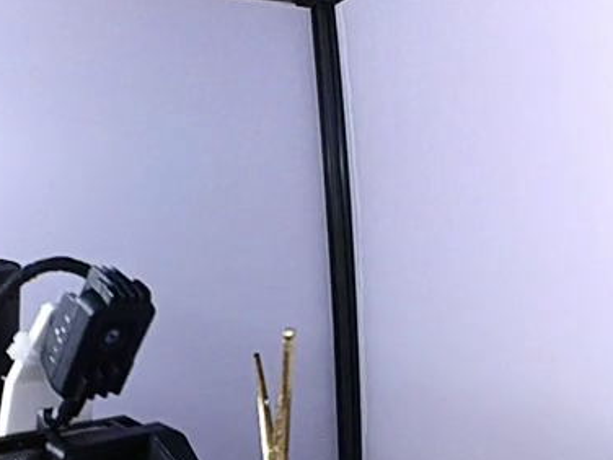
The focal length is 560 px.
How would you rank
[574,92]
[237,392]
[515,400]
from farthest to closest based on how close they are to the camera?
[237,392], [515,400], [574,92]

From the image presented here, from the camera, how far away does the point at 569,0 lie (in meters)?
0.531

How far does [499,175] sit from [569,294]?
6.42 inches

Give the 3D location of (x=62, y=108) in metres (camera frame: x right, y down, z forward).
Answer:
(-0.310, -0.162, 0.662)

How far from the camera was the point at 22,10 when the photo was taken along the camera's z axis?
2.059 feet

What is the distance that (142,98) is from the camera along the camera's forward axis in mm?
722

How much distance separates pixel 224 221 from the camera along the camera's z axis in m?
0.790

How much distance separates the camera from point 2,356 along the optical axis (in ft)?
0.833

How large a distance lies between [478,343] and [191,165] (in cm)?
45.1

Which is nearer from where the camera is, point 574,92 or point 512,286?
point 574,92

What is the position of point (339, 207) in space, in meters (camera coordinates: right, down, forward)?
(0.052, -0.035, 0.877)

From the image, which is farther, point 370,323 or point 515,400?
point 370,323

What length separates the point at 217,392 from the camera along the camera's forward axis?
779 mm

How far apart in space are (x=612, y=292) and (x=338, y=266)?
0.451 meters

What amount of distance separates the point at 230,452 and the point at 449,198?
48.6cm

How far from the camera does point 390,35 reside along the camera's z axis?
77.8 centimetres

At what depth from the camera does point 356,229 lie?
87.9cm
